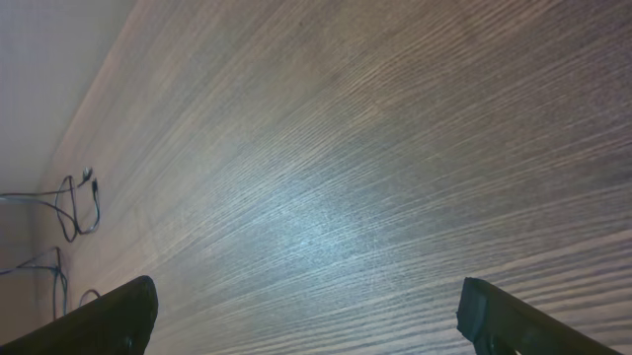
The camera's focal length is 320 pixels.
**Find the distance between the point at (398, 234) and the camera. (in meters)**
About 0.226 meters from the camera.

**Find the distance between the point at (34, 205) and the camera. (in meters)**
About 0.852 meters from the camera.

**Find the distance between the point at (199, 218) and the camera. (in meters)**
About 0.375 meters from the camera.

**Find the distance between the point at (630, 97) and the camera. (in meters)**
About 0.155 meters from the camera.

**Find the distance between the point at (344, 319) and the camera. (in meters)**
About 0.253 meters from the camera.

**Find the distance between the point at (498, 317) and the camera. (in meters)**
About 0.077 meters from the camera.

